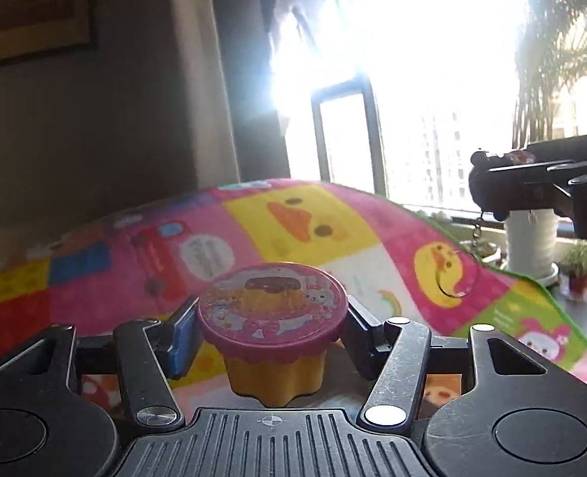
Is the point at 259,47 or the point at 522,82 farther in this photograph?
the point at 522,82

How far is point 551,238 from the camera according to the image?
147.4cm

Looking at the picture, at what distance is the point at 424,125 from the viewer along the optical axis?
241.3cm

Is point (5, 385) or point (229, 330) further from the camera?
point (229, 330)

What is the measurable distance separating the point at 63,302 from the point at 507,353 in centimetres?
48.4

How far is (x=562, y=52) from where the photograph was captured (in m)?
1.280

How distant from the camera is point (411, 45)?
2.213 m

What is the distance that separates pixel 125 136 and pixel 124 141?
0.019 metres

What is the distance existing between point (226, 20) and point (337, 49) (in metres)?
1.771

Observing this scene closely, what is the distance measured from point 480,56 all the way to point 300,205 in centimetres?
185.1

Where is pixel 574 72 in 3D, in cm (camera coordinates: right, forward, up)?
(129.2, 129.8, 71.3)

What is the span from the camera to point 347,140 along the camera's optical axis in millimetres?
3057

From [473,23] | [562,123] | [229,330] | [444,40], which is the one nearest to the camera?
[229,330]

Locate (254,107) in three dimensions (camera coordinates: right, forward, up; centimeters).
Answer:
(-10.8, 105.1, 36.9)

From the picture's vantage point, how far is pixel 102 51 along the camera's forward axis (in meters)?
1.058

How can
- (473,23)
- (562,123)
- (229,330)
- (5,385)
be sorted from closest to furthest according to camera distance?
(5,385)
(229,330)
(562,123)
(473,23)

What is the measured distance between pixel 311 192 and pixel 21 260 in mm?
508

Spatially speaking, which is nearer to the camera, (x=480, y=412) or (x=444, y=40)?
(x=480, y=412)

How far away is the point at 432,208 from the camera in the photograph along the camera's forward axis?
97.91 inches

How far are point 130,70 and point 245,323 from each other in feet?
4.169

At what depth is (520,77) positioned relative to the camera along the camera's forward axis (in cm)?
144.9

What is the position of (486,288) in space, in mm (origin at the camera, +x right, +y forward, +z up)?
(343, 628, -93)

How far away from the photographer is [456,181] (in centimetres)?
234.3
